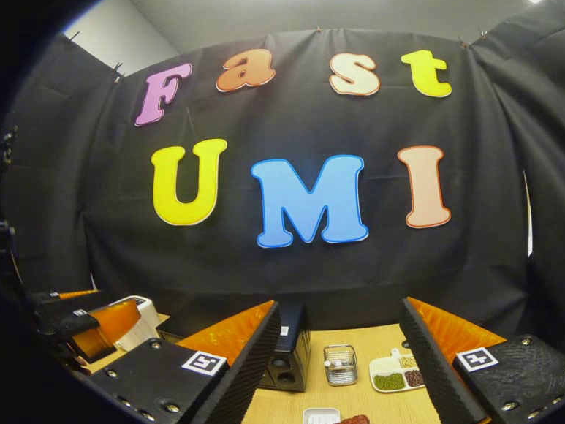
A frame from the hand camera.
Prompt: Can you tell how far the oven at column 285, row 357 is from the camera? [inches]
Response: 14.8 in

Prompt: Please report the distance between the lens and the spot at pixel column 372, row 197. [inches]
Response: 26.8 in

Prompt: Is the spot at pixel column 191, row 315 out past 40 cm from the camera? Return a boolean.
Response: true

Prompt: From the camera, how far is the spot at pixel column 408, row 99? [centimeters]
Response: 66.1 cm

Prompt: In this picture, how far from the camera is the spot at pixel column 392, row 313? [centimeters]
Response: 65.2 cm

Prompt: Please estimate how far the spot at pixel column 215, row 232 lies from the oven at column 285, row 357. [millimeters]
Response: 499 mm

